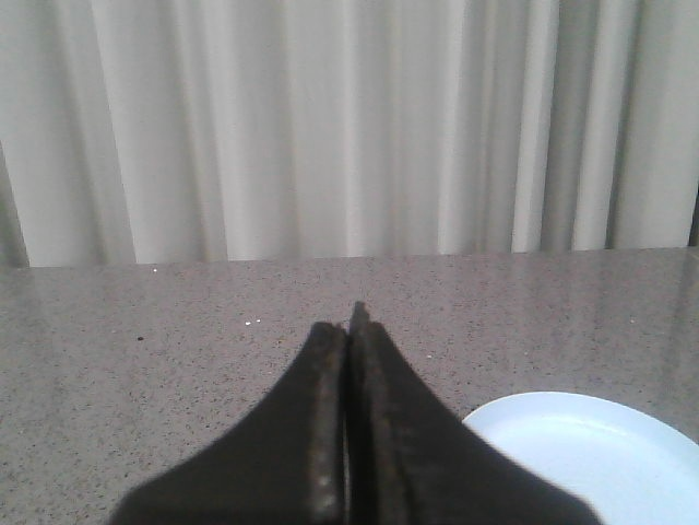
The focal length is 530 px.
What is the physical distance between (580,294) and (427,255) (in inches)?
8.55

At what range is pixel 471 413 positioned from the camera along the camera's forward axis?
0.415 meters

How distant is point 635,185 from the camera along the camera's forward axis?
754 mm

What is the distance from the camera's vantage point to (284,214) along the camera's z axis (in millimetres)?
774

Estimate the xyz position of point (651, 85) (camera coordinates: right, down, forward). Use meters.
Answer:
(0.392, -0.198, 0.703)

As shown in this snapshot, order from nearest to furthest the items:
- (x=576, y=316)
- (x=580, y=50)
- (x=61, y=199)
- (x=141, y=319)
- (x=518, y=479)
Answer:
(x=518, y=479) < (x=576, y=316) < (x=141, y=319) < (x=580, y=50) < (x=61, y=199)

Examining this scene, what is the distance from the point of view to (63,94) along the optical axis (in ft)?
2.389

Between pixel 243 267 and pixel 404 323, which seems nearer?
pixel 404 323

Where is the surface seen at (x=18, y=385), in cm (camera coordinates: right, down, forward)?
(-32.0, 14.1, 51.9)

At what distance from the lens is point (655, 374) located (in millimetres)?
486

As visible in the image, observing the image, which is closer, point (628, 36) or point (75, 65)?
point (628, 36)

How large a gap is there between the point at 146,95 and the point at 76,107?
0.362 feet

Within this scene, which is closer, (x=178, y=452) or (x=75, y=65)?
(x=178, y=452)

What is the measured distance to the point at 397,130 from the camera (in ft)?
2.394

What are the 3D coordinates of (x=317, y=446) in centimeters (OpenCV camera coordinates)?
(-0.4, 2.7, 6.9)

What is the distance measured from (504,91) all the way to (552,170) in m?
0.129

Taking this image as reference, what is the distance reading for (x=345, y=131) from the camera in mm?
707

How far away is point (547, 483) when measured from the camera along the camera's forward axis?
63 millimetres

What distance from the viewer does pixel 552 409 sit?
16.96 inches

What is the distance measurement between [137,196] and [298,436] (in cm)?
74.3

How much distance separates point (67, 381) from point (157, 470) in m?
0.177

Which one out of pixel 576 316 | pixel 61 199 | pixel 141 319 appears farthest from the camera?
pixel 61 199

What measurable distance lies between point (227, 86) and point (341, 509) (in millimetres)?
685
